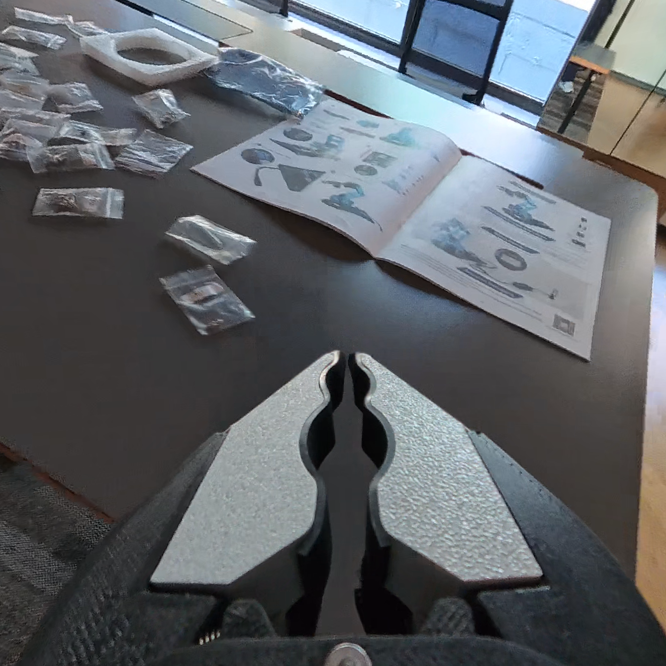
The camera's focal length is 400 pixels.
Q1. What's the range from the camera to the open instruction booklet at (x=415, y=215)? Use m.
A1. 0.445

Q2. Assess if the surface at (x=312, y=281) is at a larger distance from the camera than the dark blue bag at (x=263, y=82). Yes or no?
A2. No

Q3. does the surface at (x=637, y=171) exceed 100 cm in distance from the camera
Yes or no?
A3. Yes

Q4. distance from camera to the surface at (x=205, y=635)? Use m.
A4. 0.054

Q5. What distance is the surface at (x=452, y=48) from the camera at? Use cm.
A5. 226.5

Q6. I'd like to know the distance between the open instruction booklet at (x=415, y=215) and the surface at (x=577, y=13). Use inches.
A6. 133.7

